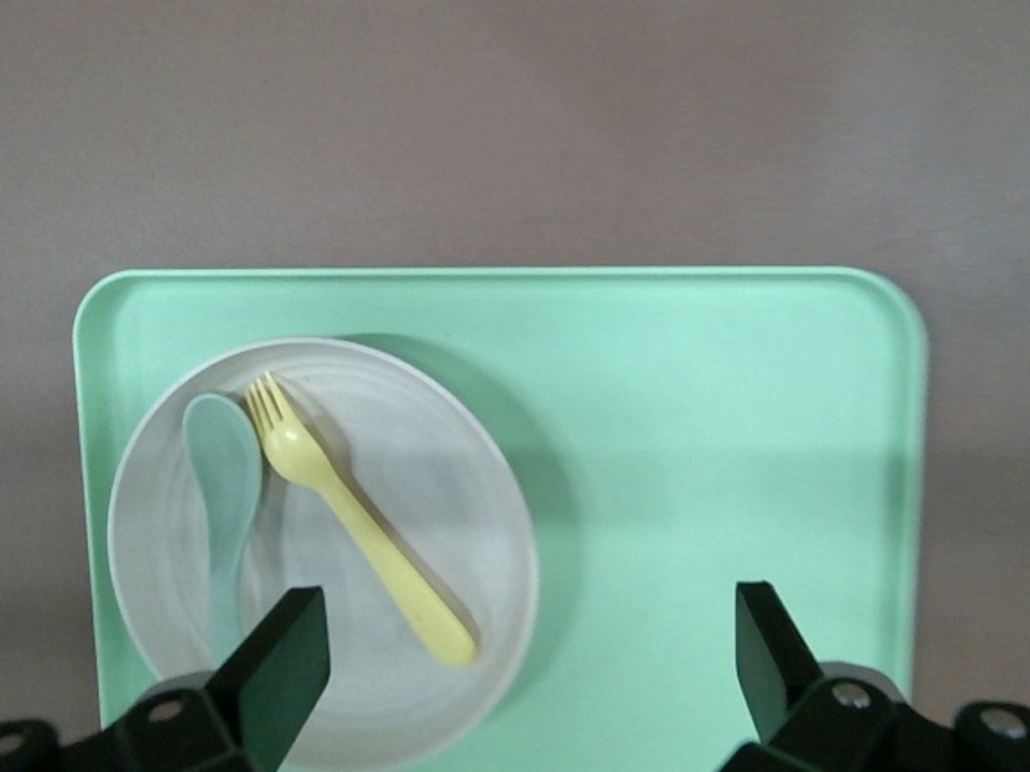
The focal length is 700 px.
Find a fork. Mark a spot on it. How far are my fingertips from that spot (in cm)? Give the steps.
Where the fingertips would meet: at (532, 597), depth ≈ 16.4 cm
Fork: at (361, 539), depth ≈ 31.5 cm
Forward = object depth - fingertip depth = 31.5 - 16.4 = 15.1 cm
Right of the fingertips ≈ -8.8 cm
Down from the fingertips ≈ 2.9 cm
Total distance = √(forward² + right² + down²) = √(15.1² + (-8.8)² + 2.9²) = 17.7 cm
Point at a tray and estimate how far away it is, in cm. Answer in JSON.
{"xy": [718, 451], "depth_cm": 30.0}
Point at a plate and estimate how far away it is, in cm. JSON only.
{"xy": [415, 485], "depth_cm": 31.5}
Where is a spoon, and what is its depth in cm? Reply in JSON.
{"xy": [221, 485], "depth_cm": 30.9}
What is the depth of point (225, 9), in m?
0.311
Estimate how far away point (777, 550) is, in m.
0.302
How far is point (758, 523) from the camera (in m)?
0.301
